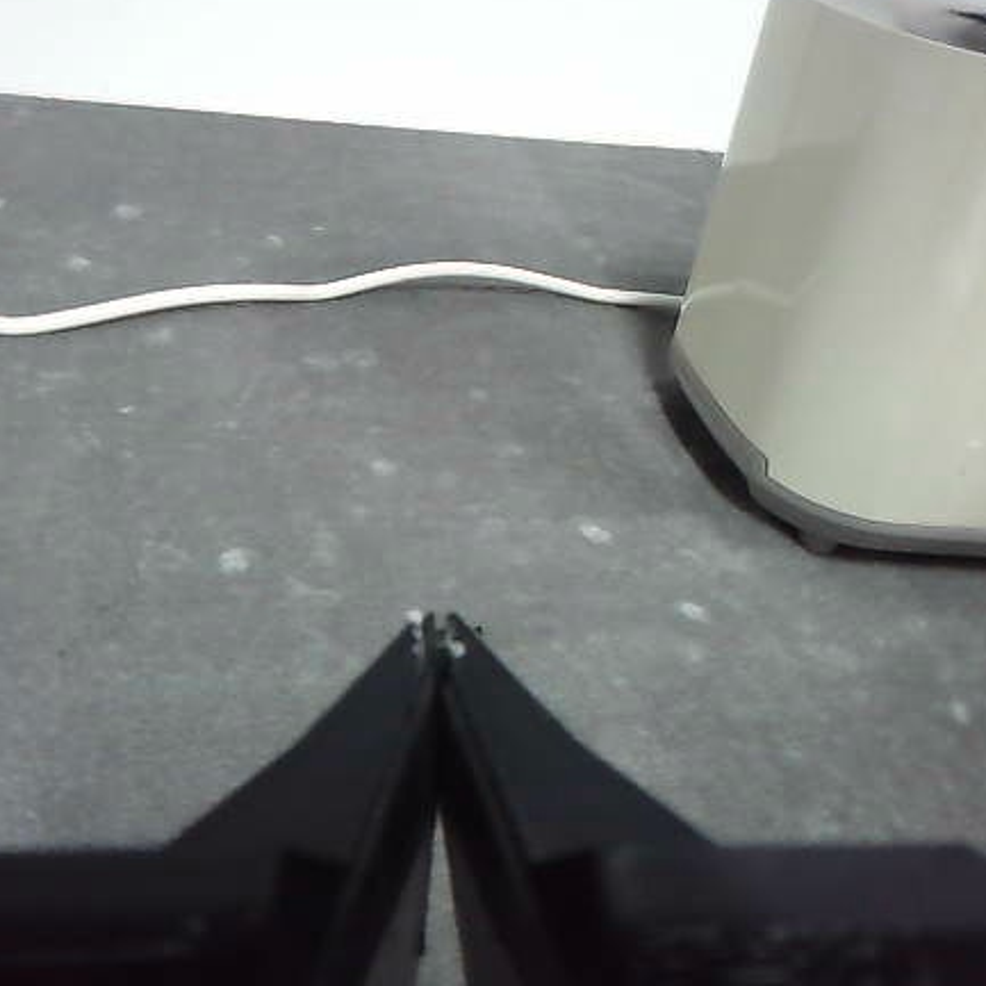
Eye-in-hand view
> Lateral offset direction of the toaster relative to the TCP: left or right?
Right.
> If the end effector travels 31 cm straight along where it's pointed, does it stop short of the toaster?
No.
